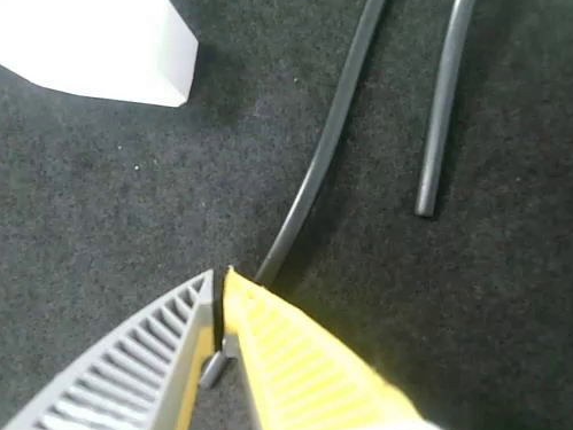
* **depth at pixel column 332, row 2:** 0.14 meters.
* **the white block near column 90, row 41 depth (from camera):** 0.11 meters.
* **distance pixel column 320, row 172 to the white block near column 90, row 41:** 0.06 meters.
